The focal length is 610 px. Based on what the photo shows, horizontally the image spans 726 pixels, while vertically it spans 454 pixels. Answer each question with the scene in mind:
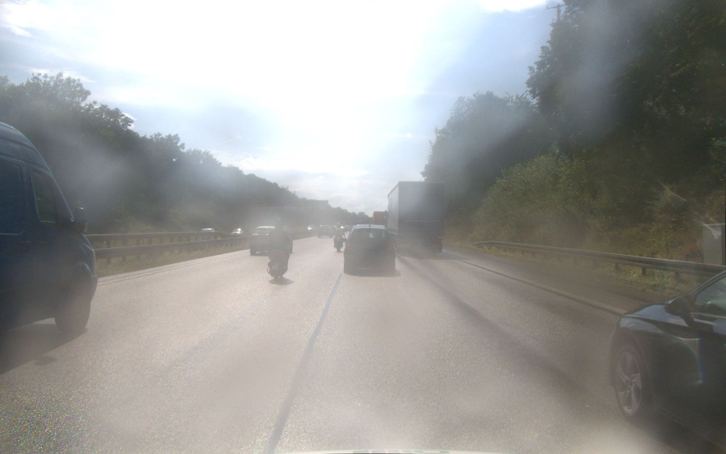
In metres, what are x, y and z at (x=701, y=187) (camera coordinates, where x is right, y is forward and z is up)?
(13.70, 25.11, 1.41)

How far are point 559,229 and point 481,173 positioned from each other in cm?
3636

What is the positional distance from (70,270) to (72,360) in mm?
1824

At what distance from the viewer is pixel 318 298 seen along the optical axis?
12878mm

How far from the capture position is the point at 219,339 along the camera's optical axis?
26.7 feet

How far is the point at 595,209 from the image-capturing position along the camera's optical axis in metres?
32.5

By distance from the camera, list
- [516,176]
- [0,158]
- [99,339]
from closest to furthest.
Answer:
[0,158] < [99,339] < [516,176]

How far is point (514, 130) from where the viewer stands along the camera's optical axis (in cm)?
6818

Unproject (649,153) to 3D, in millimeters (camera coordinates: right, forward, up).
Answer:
(13859, 30161, 3275)

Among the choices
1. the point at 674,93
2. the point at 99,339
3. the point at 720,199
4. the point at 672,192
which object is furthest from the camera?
the point at 674,93

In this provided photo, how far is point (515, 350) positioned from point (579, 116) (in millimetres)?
31182

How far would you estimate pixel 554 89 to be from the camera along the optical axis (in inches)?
1747

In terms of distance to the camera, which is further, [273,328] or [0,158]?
[273,328]

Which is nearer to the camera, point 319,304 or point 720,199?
point 319,304

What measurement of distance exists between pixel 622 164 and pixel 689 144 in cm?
792

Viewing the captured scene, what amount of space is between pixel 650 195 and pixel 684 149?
2.43m

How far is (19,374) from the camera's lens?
6.37m

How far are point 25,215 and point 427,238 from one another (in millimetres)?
27748

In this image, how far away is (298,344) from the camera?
320 inches

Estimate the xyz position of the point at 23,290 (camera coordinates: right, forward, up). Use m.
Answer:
(-4.00, 7.06, -0.74)

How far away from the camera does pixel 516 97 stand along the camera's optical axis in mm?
73618

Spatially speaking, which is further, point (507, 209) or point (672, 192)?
point (507, 209)

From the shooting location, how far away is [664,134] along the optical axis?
28841 millimetres
